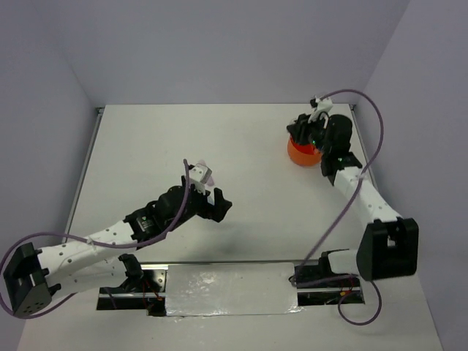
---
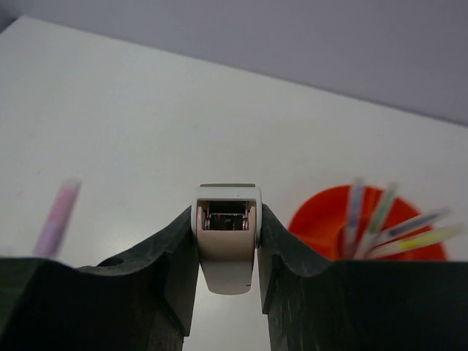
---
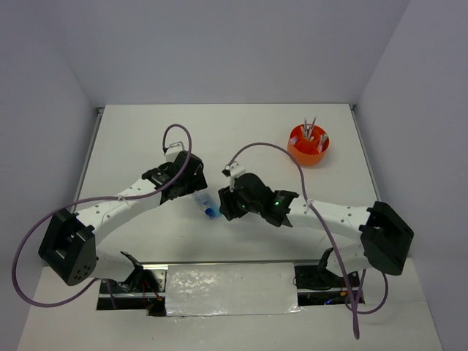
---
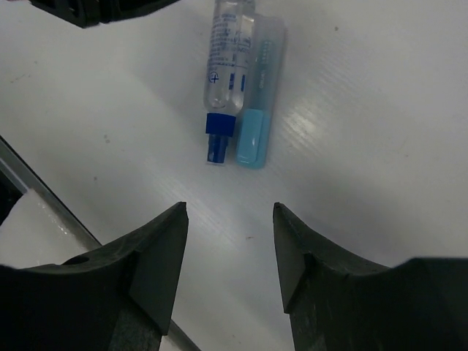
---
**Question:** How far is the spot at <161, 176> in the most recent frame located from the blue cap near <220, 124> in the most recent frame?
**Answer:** approx. 3 inches

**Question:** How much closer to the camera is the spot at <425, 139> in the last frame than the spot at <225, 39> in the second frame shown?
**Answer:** 12 inches

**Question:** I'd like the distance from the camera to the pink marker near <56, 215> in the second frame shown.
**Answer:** approx. 16 inches

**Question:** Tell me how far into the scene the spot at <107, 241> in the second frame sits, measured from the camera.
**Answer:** approx. 16 inches

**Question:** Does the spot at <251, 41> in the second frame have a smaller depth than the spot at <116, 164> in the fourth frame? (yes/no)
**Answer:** no

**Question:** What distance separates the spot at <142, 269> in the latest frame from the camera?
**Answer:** approx. 3 inches

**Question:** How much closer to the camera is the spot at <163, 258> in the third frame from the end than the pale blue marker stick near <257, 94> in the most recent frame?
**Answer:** 6 inches

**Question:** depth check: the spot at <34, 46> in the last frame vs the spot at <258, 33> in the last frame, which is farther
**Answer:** the spot at <34, 46> in the last frame

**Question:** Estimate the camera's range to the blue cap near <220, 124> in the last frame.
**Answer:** approx. 9 inches

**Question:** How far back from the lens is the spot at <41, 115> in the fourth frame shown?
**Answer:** approx. 11 inches

